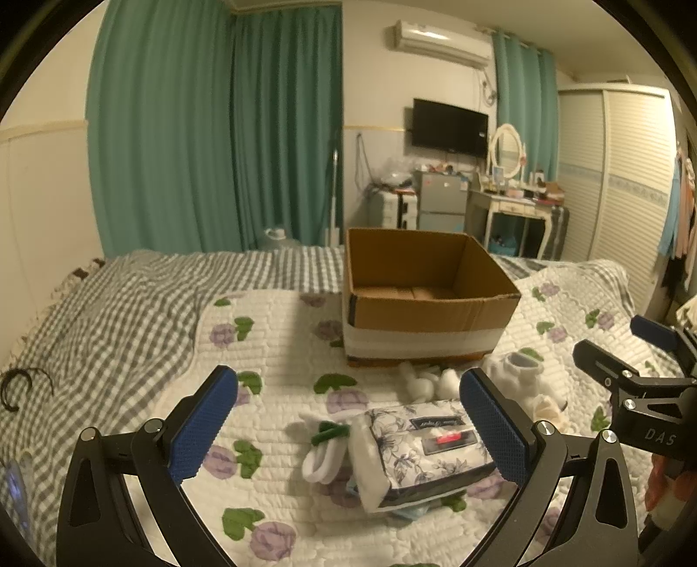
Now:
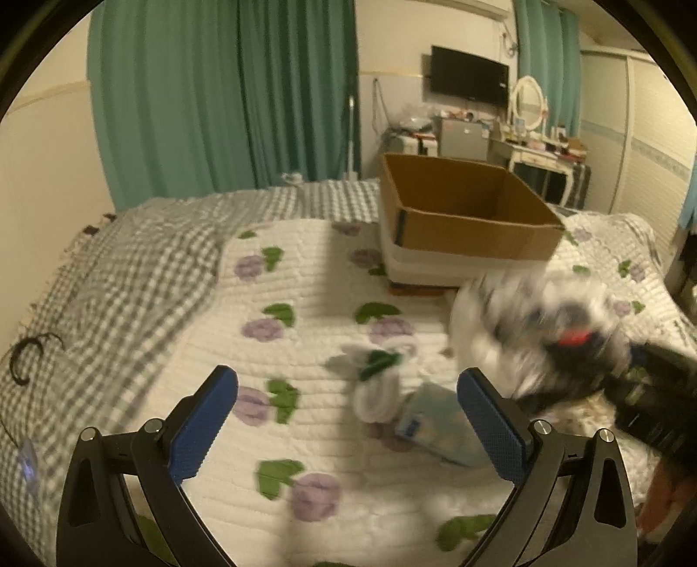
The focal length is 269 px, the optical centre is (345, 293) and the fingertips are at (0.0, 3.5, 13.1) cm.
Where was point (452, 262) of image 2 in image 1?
[404, 338]
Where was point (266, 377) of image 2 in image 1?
[233, 438]
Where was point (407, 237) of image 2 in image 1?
[359, 319]
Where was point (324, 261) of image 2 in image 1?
[289, 333]
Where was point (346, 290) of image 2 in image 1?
[306, 362]
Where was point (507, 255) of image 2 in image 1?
[459, 328]
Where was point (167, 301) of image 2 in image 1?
[148, 361]
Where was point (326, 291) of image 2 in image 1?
[289, 362]
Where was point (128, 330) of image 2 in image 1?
[114, 383]
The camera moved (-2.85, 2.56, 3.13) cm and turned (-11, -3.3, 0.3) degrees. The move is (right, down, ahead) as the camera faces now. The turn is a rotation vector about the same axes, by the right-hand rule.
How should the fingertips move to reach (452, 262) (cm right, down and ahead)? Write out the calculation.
Match in image 1: (404, 338)
Lens distortion: too large to triangulate
Depth by eye ≈ 26.1 cm
Right of the camera ≈ 11.0 cm
Down from the camera ≈ -3.2 cm
Offset = (right, down, depth) − fingertips = (11.0, -3.2, 26.1) − (0.0, 3.5, 13.1) = (11.0, -6.7, 13.0) cm
Between the fingers? no
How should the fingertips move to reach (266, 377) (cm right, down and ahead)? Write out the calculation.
Match in image 1: (233, 438)
Lens distortion: too large to triangulate
Depth by eye ≈ 23.1 cm
Right of the camera ≈ -7.3 cm
Down from the camera ≈ 7.7 cm
Offset = (right, down, depth) − fingertips = (-7.3, 7.7, 23.1) − (0.0, 3.5, 13.1) = (-7.3, 4.2, 10.0) cm
Between the fingers? no
